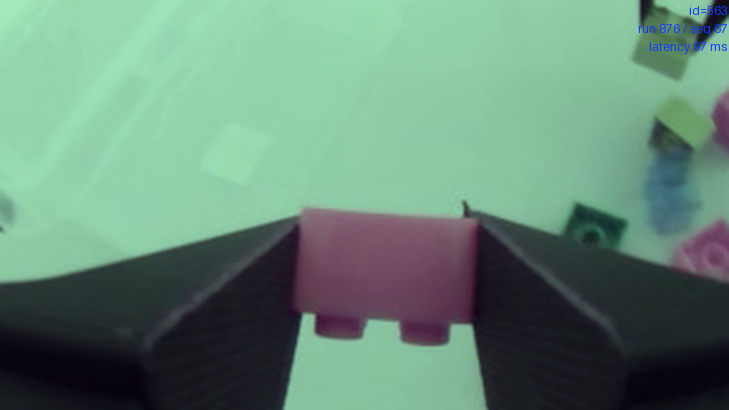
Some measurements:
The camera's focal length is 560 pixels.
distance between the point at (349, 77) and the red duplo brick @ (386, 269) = 0.29 metres
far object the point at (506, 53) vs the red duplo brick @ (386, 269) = the point at (506, 53)
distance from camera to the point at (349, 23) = 0.40 metres
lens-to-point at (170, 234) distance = 0.35 metres
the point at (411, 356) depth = 0.28 metres
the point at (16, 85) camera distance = 0.50 metres
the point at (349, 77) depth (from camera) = 0.37 metres
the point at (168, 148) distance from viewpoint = 0.39 metres
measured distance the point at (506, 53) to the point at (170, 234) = 0.25 metres
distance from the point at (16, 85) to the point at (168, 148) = 0.26 metres
